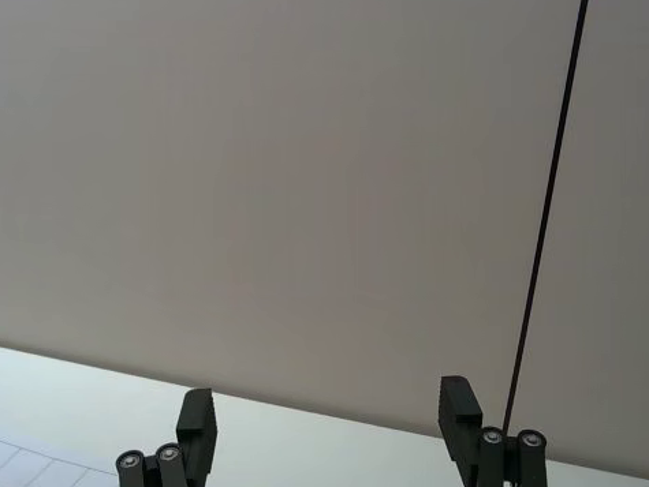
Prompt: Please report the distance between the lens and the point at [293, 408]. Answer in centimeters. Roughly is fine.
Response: Approximately 50 centimeters.

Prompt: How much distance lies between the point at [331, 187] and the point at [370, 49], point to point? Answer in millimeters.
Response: Approximately 103 millimeters.

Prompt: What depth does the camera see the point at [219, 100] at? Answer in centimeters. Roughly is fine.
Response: Approximately 42 centimeters.

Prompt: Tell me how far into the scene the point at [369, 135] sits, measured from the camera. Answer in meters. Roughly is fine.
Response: Approximately 0.39 meters.

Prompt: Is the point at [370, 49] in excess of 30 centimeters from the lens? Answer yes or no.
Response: Yes.

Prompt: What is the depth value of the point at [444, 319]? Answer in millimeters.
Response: Approximately 428 millimeters.

